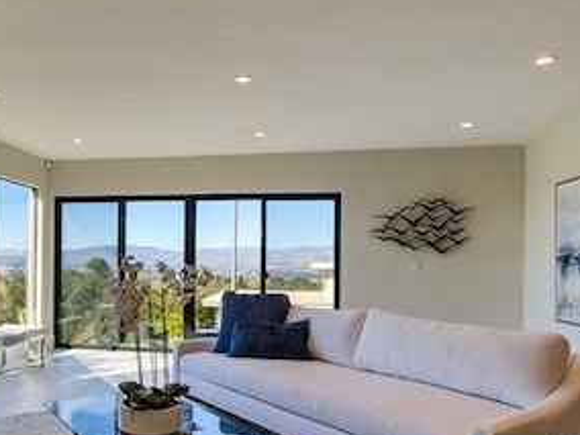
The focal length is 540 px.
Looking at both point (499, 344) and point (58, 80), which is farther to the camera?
point (58, 80)

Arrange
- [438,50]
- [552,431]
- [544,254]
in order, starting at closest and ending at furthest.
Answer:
[552,431] → [438,50] → [544,254]

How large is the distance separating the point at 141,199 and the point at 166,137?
1.36m

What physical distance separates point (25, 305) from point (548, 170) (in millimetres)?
6108

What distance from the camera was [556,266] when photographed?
570 cm

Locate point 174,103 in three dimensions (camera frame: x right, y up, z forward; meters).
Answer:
(-1.01, 0.96, 4.67)

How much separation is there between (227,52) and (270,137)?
2.46 meters

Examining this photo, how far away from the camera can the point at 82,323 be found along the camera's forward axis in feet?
22.7

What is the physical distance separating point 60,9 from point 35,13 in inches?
6.1

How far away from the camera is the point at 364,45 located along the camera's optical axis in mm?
3610

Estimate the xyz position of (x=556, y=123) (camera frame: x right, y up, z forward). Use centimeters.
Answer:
(246, 84, 582)

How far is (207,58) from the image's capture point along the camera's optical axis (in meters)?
3.68

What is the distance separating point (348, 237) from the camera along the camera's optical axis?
6.74 meters

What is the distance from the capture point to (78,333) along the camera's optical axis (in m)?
6.90

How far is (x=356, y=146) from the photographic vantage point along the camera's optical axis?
21.5 ft

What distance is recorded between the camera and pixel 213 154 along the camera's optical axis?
22.5ft

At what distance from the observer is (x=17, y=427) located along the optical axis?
347cm

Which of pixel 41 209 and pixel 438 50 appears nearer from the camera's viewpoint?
pixel 438 50

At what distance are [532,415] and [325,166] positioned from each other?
478 centimetres

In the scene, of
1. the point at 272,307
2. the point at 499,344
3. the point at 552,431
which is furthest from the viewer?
the point at 272,307

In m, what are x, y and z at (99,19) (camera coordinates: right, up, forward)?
(-1.08, 1.09, 3.03)

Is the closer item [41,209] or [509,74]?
[509,74]

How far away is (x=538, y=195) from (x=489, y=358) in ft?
12.4
